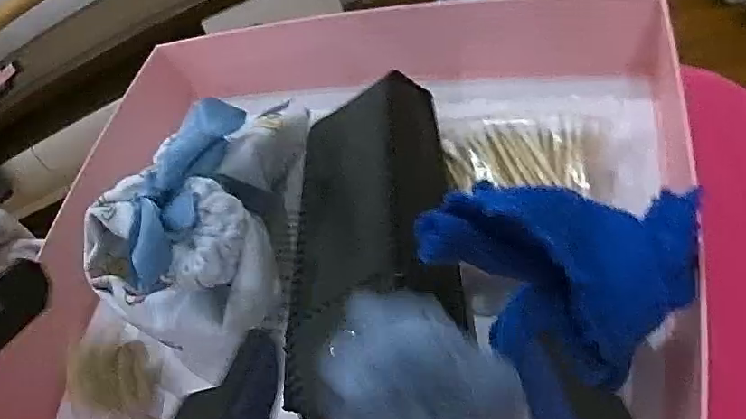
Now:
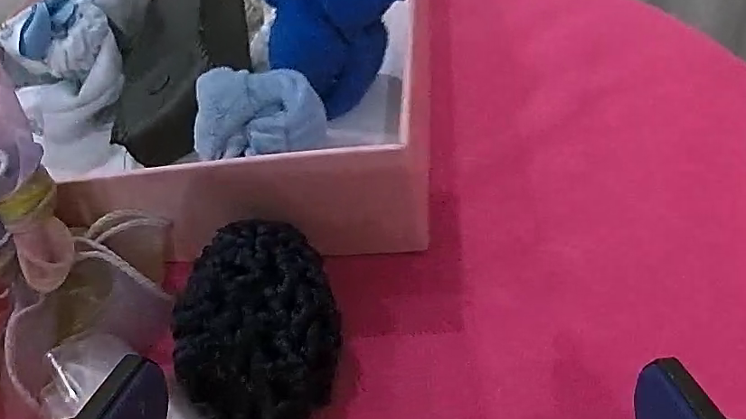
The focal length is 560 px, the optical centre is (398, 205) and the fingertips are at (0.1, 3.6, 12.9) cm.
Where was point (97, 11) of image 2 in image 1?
[227, 200]
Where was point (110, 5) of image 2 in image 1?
[244, 171]
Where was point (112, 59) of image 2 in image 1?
[260, 252]
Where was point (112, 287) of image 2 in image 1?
out of view
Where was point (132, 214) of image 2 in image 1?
out of view
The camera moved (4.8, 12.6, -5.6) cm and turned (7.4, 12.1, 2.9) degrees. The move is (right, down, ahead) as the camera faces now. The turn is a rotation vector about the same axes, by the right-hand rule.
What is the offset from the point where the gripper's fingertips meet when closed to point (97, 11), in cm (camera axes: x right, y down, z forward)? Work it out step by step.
Same point in image 1: (227, 200)
Lens distortion: too large to triangulate
Estimated depth ≈ 24.1 cm
Right of the camera ≈ -15.2 cm
Down from the camera ≈ -9.8 cm
From the fingertips = (right, down, depth) - fingertips = (-15.2, -9.8, 24.1) - (0.1, 3.6, 12.9) = (-15.3, -13.4, 11.2) cm
Between the fingers? no
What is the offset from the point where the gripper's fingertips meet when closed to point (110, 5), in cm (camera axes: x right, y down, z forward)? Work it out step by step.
Same point in image 1: (244, 171)
Lens distortion: too large to triangulate
Estimated depth ≈ 25.5 cm
Right of the camera ≈ -15.3 cm
Down from the camera ≈ -10.6 cm
From the fingertips = (right, down, depth) - fingertips = (-15.3, -10.6, 25.5) - (0.1, 3.6, 12.9) = (-15.4, -14.2, 12.6) cm
Between the fingers? no
